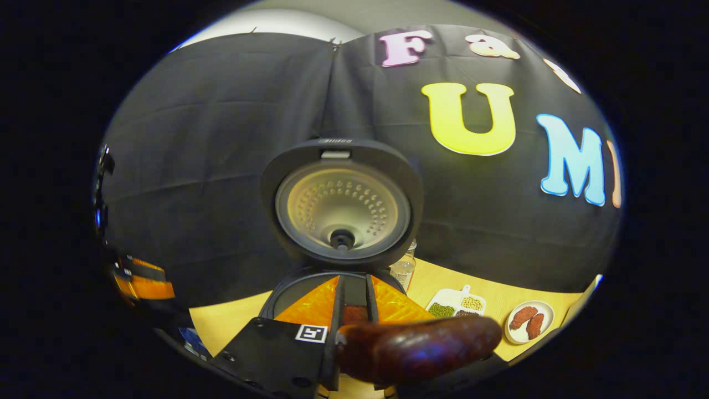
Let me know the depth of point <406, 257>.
16.1 in
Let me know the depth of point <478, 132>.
17.1 in
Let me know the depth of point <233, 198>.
23.2 in
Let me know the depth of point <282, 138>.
26.8 in
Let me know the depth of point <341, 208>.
9.9 in
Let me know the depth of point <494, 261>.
18.2 in
